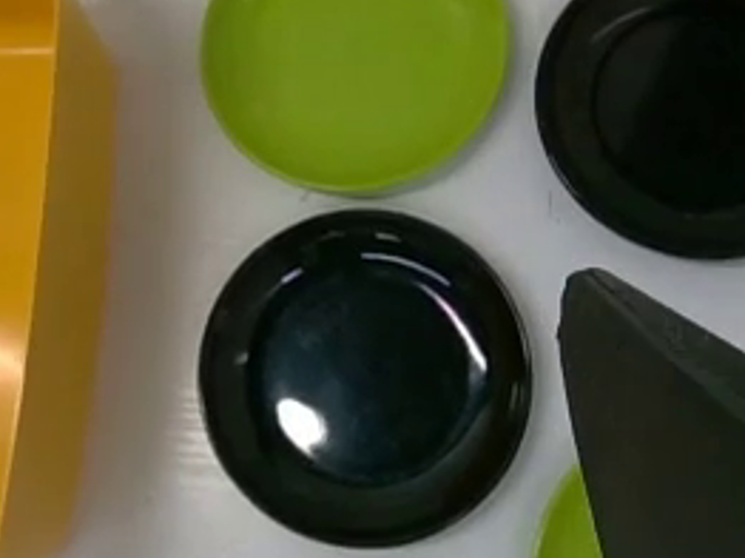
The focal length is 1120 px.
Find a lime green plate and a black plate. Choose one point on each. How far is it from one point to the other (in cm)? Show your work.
Lime green plate: at (356, 35), depth ≈ 55.8 cm
Black plate: at (362, 371), depth ≈ 51.0 cm
Difference across the image ≈ 15.8 cm
Depth difference = 55.8 − 51.0 = 4.8 cm
Distance = √(difference across the image² + depth difference²) = √(15.8² + 4.8²) = 16.5 cm
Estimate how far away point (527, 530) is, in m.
0.486
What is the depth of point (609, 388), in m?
0.127
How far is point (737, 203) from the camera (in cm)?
49.7
